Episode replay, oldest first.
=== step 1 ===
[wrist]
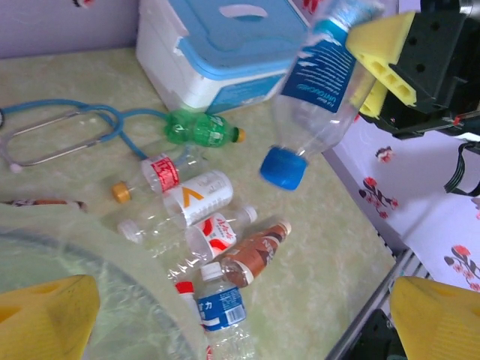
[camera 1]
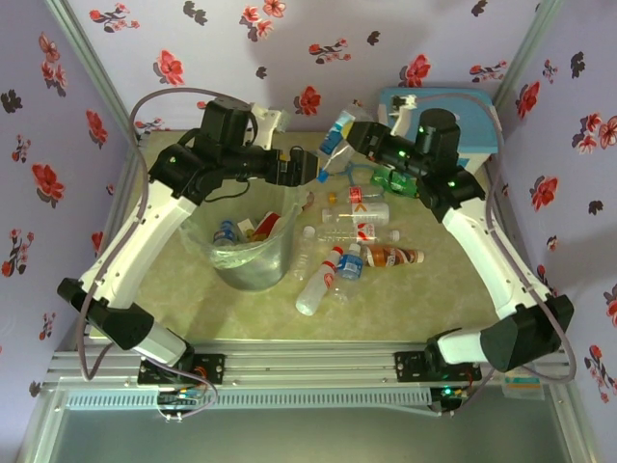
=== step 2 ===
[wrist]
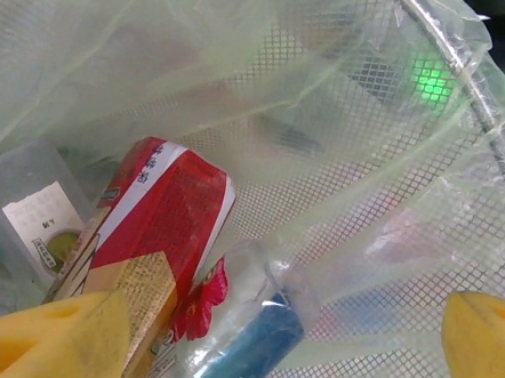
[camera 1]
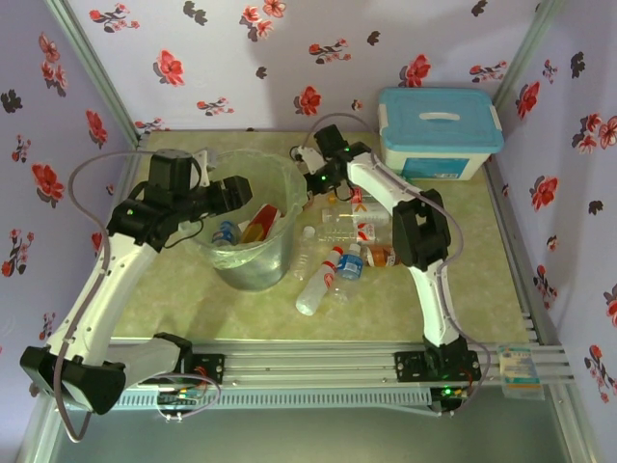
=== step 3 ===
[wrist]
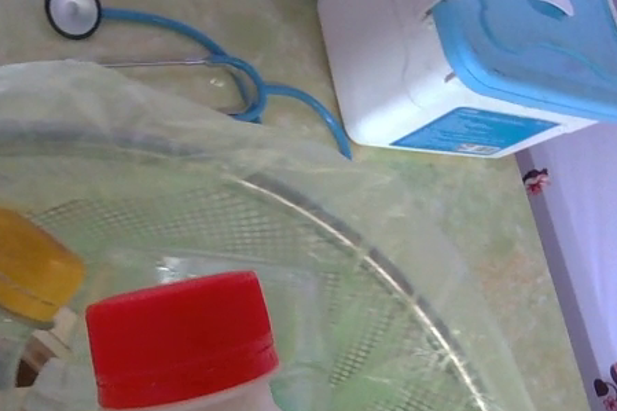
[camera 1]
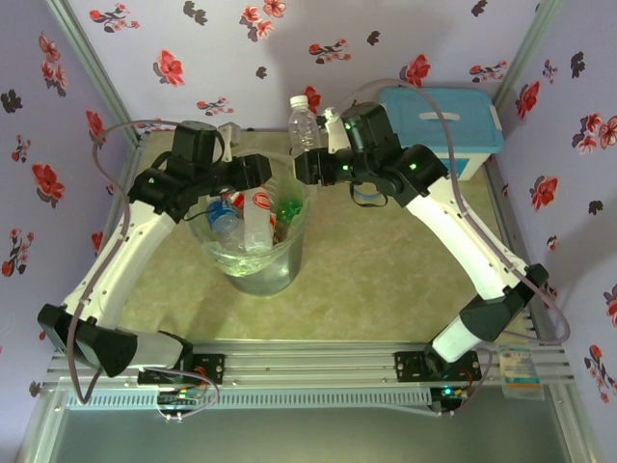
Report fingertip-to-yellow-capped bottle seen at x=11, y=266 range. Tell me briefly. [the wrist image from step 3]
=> 0.078 m, roughly.
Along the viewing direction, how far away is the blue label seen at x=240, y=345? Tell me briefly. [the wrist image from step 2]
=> I'd estimate 0.233 m.
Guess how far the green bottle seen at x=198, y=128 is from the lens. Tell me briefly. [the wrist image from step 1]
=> Looks like 0.522 m.
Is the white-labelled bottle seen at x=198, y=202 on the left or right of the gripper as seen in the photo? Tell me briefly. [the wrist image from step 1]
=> Left, judging by the image.
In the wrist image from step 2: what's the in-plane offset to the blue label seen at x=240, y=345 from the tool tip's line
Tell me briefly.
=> That's 0.023 m left and 0.132 m down.
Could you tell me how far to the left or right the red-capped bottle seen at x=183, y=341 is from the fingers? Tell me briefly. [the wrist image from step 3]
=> For the red-capped bottle seen at x=183, y=341: 0.016 m left.
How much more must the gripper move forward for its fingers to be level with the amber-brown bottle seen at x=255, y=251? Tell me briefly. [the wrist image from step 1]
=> Approx. 0.285 m.
